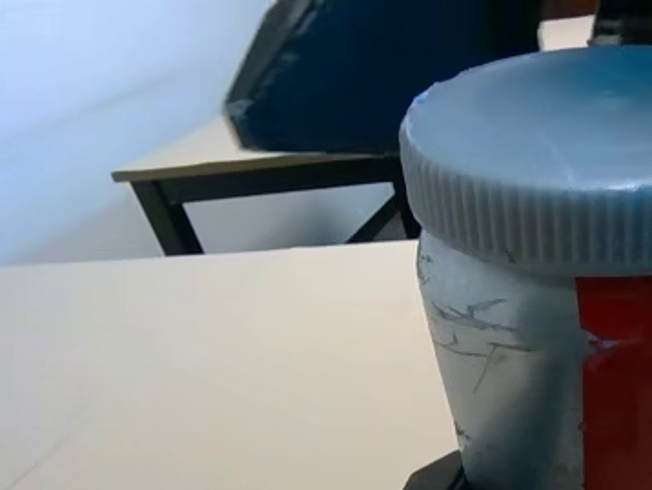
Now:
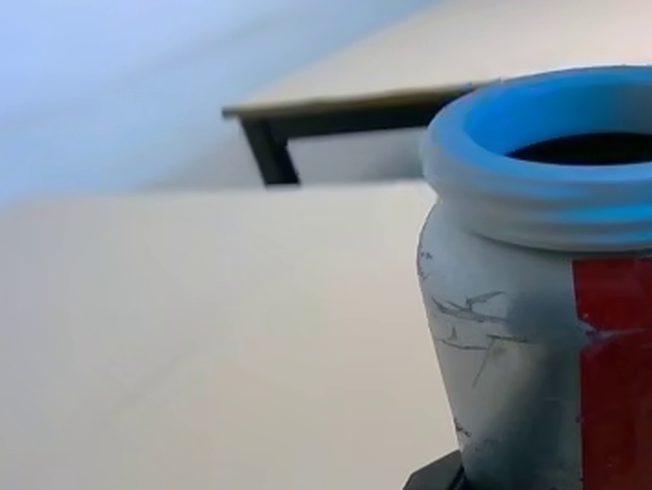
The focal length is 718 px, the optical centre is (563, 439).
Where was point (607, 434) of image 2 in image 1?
moved
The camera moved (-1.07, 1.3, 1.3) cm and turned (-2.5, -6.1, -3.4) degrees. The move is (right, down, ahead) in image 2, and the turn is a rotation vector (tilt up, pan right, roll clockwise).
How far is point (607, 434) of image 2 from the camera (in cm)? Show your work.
Same point in image 1: it moved, so can't triangulate
Estimated depth ≈ 8.9 cm
